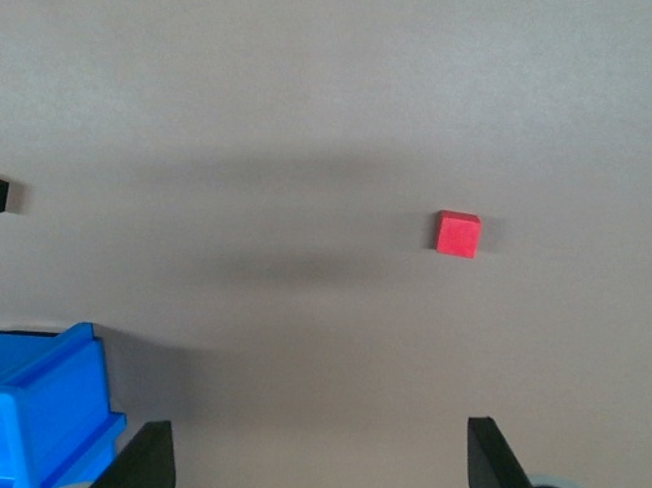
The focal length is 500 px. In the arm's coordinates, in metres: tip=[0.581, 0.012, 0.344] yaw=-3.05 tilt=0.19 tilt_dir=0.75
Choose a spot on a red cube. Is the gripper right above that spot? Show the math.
Red cube: pixel (458, 230)
Spot straight below the gripper: (393, 225)
Gap right in the image ~ 0.062 m
Gap up in the image ~ 0.002 m
Image right, in the arm's axes = (cos(yaw), sin(yaw)) = (cos(-3.05), sin(-3.05)) = (-0.996, -0.091)
Image up, in the arm's axes = (-sin(yaw), cos(yaw)) = (0.091, -0.996)
Move = gap right * image right + gap up * image up = 0.062 * (-0.996, -0.091) + 0.002 * (0.091, -0.996) = (-0.062, -0.008) m
Target = tip + move = (0.581, 0.012) + (-0.062, -0.008) = (0.519, 0.004) m
Distance to move = sqrt((-0.062)**2 + (-0.008)**2) = 0.063 m
Lined up (within 0.02 m)? 0.063 >= 0.02, so no
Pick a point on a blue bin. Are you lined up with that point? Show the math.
Blue bin: pixel (29, 425)
Spot straight below the gripper: (393, 225)
Gap right in the image ~ -0.317 m
Gap up in the image ~ -0.160 m
Image right, in the arm's axes = (cos(yaw), sin(yaw)) = (cos(-3.05), sin(-3.05)) = (-0.996, -0.091)
Image up, in the arm's axes = (-sin(yaw), cos(yaw)) = (0.091, -0.996)
Move = gap right * image right + gap up * image up = -0.317 * (-0.996, -0.091) + (-0.160) * (0.091, -0.996) = (0.301, 0.188) m
Target = tip + move = (0.581, 0.012) + (0.301, 0.188) = (0.882, 0.200) m
Distance to move = sqrt(0.301**2 + 0.188**2) = 0.355 m
Lined up (within 0.02 m)? 0.355 >= 0.02, so no
